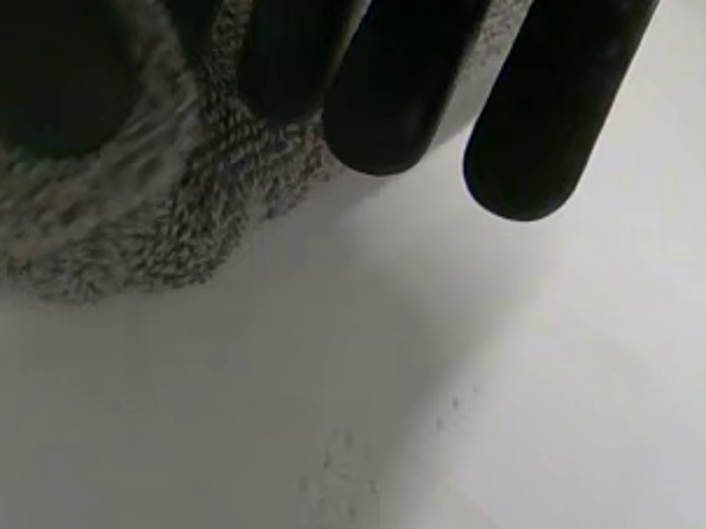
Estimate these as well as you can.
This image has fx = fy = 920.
**How far away from the viewer does the point at 595,481 sit?**
From the viewpoint of this photo, the point at 595,481 is 16.8 centimetres away.

**Compute the depth of the point at 518,399 in camera coordinates.**
The range from the camera to the point at 518,399 is 17.2 centimetres.

**Is it more than 36 centimetres from the camera to the point at 476,248?**
no

**Say which is nearer to the lens: the point at 644,110 or the point at 353,250.**
The nearer to the camera, of the point at 644,110 and the point at 353,250, is the point at 353,250.

